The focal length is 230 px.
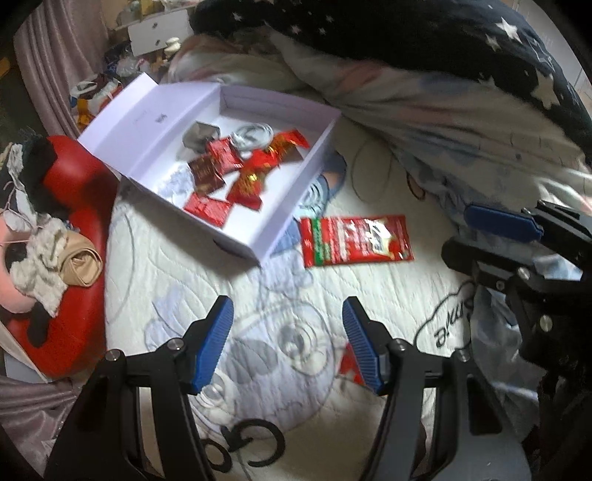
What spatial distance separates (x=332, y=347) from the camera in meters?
0.221

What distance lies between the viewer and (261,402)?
0.193m

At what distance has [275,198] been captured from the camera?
28.3 centimetres

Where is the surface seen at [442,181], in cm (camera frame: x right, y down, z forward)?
(22.1, -8.0, 26.7)

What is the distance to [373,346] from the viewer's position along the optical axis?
0.075 metres

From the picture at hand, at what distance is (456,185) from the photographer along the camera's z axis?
25.0 centimetres

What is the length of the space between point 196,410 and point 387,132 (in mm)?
445

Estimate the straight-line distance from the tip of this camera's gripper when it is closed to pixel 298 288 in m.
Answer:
0.117

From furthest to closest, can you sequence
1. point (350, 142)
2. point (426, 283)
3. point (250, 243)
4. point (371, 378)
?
point (350, 142) > point (426, 283) > point (250, 243) > point (371, 378)

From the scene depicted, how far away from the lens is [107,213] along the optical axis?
1.623ft

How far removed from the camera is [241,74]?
32.0cm

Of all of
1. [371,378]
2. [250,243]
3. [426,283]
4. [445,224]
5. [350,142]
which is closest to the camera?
[371,378]

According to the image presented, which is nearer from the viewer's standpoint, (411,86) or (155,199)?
(411,86)

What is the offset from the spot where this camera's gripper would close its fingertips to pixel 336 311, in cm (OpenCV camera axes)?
(5.2, 4.6, 10.5)

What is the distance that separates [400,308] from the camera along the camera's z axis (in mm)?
231

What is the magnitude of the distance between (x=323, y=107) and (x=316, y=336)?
290 millimetres

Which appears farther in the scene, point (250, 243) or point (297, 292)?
point (297, 292)

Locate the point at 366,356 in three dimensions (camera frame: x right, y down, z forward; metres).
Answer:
(0.031, 0.047, 0.077)

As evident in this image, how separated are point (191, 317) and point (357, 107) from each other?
0.383 meters

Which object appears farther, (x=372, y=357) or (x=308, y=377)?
(x=308, y=377)

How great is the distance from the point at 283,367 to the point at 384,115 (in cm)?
34.9

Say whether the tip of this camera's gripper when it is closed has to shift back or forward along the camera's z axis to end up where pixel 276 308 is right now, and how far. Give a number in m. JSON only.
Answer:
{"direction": "forward", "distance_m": 0.109}

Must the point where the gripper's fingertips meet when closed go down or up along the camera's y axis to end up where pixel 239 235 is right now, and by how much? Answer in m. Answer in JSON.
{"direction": "up", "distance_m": 0.036}

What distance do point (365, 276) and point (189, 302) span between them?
0.204m

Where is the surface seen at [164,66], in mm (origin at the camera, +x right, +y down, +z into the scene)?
(-363, -496, 444)

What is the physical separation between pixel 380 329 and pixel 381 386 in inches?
1.14

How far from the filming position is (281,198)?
22.2cm
